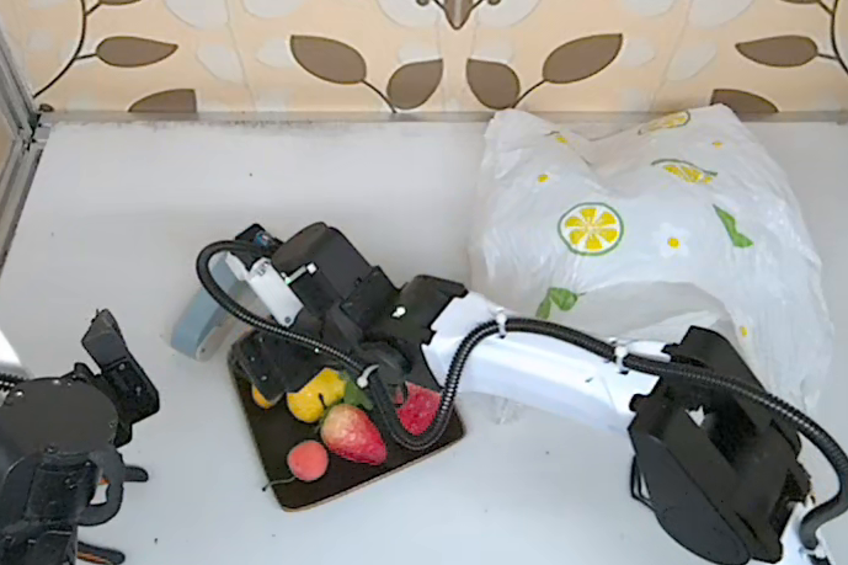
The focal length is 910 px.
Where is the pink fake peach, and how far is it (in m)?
(309, 459), 0.884 m
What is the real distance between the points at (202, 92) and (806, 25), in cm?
78.9
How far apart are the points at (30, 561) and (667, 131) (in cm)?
82.8
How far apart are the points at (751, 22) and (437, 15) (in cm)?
39.4
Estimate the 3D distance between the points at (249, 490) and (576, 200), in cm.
44.0
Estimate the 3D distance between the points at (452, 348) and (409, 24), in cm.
60.0
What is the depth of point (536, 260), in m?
0.929
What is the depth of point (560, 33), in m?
1.161
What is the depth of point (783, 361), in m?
0.905
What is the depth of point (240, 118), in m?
1.243
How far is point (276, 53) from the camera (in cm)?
118.5
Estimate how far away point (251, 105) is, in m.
1.252
